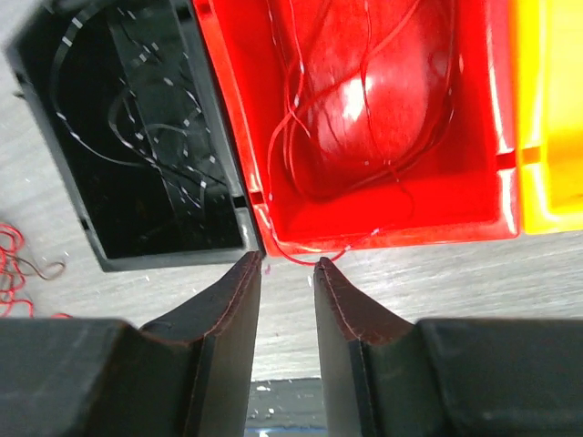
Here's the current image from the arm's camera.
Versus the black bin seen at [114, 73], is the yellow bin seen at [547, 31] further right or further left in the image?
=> right
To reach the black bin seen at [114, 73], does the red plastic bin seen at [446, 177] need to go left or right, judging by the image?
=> left
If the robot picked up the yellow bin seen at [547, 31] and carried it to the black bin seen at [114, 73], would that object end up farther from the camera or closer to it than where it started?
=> farther
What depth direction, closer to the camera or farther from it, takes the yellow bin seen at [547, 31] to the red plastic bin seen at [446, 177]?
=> farther
